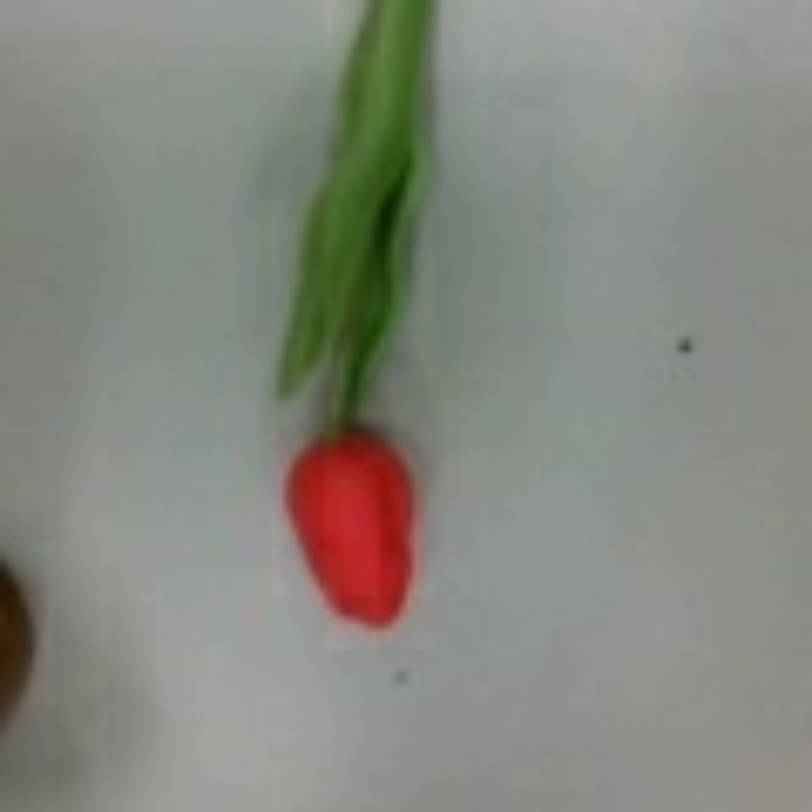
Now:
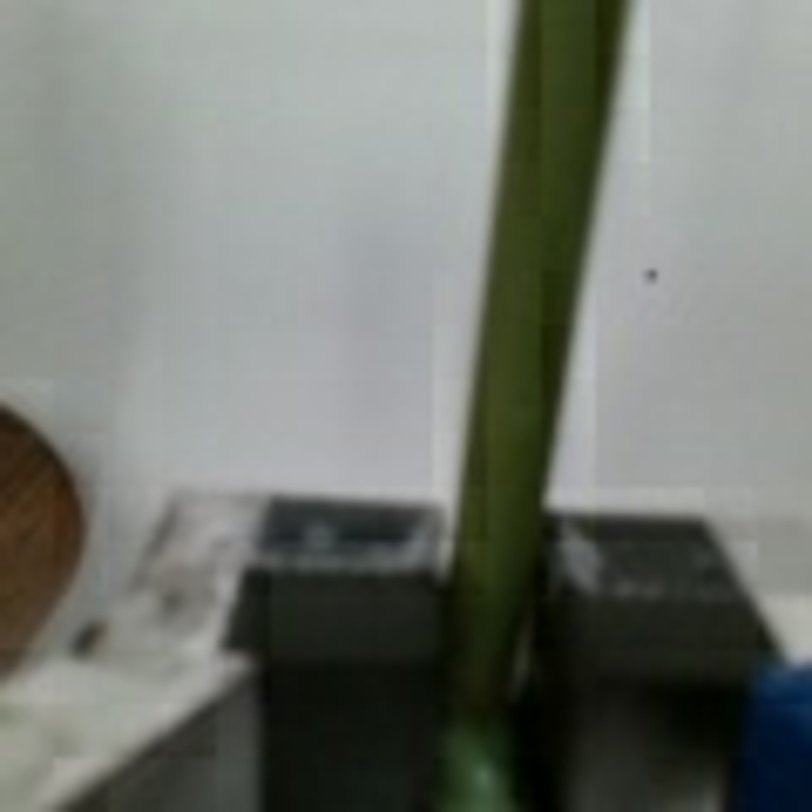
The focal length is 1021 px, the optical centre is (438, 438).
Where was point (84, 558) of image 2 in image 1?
[33, 669]
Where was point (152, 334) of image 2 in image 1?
[97, 425]
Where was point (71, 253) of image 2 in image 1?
out of view
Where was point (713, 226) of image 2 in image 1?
[760, 294]
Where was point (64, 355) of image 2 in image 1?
out of view
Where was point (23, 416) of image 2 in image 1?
out of view
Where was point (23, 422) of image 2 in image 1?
out of view
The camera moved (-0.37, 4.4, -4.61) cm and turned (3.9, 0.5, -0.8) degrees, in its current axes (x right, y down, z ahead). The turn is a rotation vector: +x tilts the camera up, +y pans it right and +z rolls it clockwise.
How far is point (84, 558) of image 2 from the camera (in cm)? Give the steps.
In image 1: (33, 669)
Lens distortion: small
With the camera's turn undone = (33, 669) rotated by (-3.9, -0.5, 0.8) degrees = (12, 738)
Shift in y = 738 − 558 = 180 px
Pixels from centre = 738 − 438 = 300 px
Depth = (focal length × move down − pixels from centre × move ahead) ÷ shift = (1021 × 4.4 − 300 × (-4.61)) ÷ 180 = (4492.4 − (-1383)) ÷ 180 = 5875.4 ÷ 180 = 32.6 cm
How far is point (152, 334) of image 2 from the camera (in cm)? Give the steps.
In image 1: (97, 425)
Lens distortion: small
With the camera's turn undone = (97, 425) rotated by (-3.9, -0.5, 0.8) degrees = (86, 490)
Shift in y = 490 − 334 = 156 px
Pixels from centre = 490 − 438 = 52 px
Depth = (focal length × move down − pixels from centre × move ahead) ÷ shift = (1021 × 4.4 − 52 × (-4.61)) ÷ 156 = (4492.4 − (-239.72)) ÷ 156 = 4732.12 ÷ 156 = 30.3 cm
